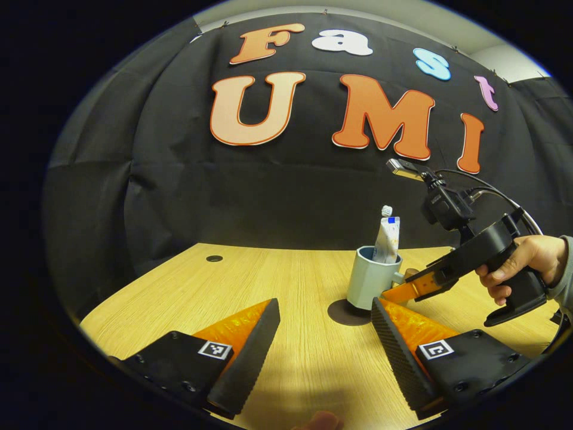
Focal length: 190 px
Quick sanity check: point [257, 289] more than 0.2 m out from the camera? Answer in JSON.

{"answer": true}

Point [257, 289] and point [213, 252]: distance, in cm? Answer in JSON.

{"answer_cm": 29.3}

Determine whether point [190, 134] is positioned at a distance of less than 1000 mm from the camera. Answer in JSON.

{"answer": true}

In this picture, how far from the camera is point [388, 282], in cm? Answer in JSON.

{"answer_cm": 24.4}

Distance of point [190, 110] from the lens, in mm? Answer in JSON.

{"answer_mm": 536}

